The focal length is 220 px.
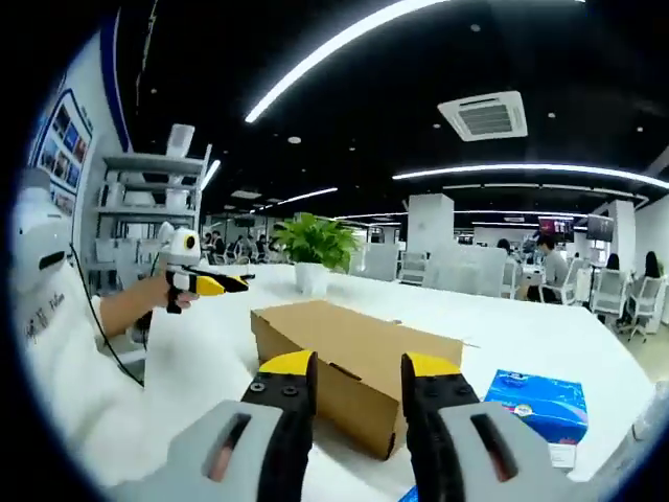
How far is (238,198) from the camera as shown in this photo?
491.4 centimetres

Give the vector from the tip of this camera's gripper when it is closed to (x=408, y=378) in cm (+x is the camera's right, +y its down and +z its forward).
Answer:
(1.5, 0.3, -3.8)

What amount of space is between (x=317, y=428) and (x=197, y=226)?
7.618 feet

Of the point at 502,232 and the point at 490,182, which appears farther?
the point at 502,232

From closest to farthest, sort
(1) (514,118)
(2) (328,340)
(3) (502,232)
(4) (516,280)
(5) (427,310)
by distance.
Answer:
(2) (328,340)
(5) (427,310)
(1) (514,118)
(4) (516,280)
(3) (502,232)

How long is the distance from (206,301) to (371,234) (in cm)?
470.5

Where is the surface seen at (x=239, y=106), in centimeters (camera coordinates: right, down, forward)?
(-144.8, -190.4, 206.6)

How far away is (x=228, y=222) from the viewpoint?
4.870m

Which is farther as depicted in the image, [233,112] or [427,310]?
[233,112]

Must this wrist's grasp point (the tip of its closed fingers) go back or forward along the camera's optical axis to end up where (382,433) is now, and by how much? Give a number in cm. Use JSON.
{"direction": "forward", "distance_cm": 2.3}

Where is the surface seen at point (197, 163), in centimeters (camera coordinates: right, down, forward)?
(-162.6, -95.1, 172.5)

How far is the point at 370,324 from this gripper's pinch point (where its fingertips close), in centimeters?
20.0

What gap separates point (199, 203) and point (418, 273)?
3098 mm

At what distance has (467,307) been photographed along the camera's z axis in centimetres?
73.3

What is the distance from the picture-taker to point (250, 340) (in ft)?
1.347

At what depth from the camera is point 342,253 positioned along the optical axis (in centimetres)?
91.4

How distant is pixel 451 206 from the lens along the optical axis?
5356 millimetres

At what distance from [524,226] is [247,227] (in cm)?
684.9

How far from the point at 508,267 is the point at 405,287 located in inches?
70.10

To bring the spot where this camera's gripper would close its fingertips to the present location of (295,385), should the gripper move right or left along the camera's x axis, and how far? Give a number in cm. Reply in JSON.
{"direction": "left", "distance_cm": 3.4}

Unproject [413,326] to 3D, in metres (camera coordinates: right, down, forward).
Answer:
(0.165, 0.196, 0.563)

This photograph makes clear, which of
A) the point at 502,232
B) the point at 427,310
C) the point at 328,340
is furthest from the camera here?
the point at 502,232

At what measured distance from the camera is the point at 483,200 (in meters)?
4.806

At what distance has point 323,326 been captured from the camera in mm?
302

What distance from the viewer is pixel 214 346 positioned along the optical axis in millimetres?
349

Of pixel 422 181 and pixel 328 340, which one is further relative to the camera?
pixel 422 181

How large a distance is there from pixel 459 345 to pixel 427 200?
18.533ft
